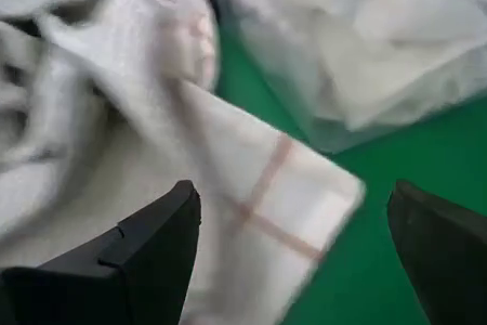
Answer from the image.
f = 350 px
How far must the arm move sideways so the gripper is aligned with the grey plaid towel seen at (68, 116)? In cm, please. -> That's 10.6 cm to the left.
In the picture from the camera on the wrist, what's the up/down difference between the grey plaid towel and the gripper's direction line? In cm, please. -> Just 0.6 cm up.
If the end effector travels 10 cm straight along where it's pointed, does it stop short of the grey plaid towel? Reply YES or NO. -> NO
